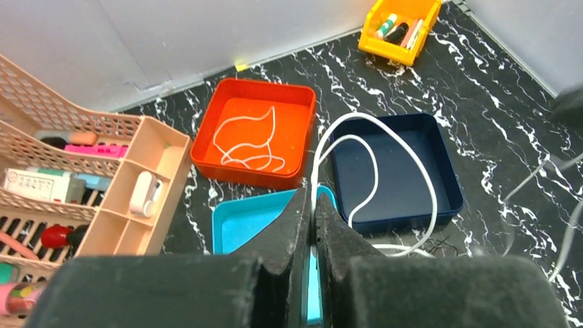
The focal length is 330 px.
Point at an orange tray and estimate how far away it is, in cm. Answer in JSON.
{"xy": [246, 98], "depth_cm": 65.8}
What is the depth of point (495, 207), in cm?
54.1
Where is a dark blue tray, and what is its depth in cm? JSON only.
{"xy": [410, 204], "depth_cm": 54.5}
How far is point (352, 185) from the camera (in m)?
0.564
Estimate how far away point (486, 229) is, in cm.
52.3
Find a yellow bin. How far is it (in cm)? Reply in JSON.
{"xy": [410, 1], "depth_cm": 73.1}
